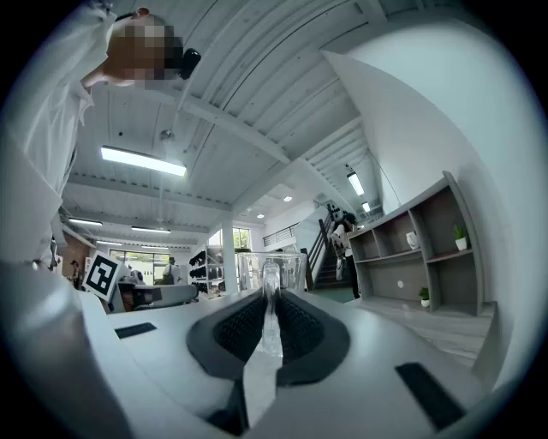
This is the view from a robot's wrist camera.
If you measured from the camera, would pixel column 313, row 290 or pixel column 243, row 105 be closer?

pixel column 243, row 105

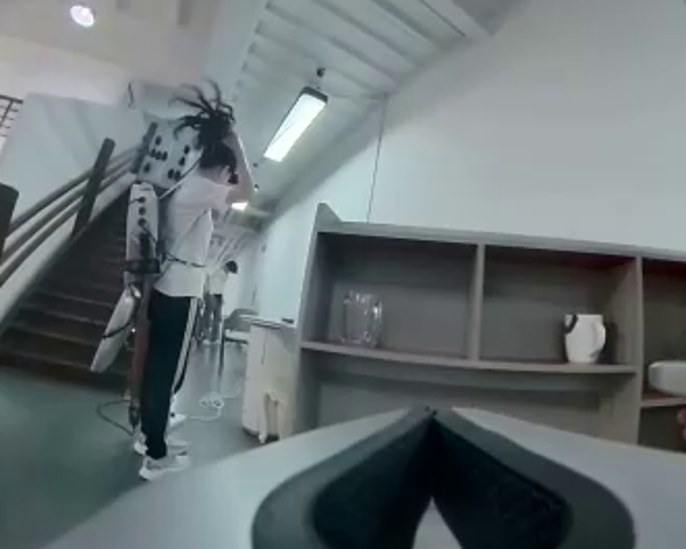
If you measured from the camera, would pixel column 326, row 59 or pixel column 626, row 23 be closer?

pixel column 626, row 23

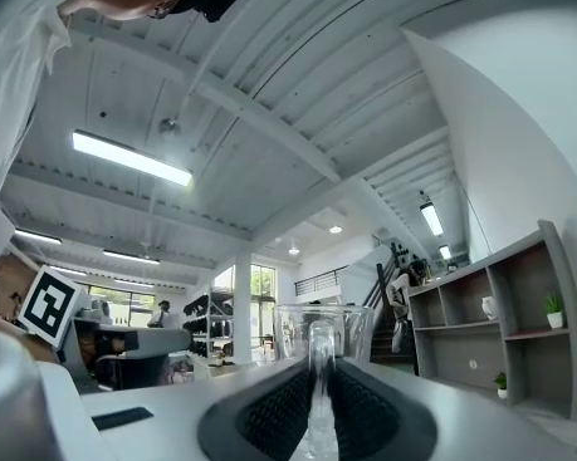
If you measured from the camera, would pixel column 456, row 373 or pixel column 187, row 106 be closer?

pixel column 456, row 373

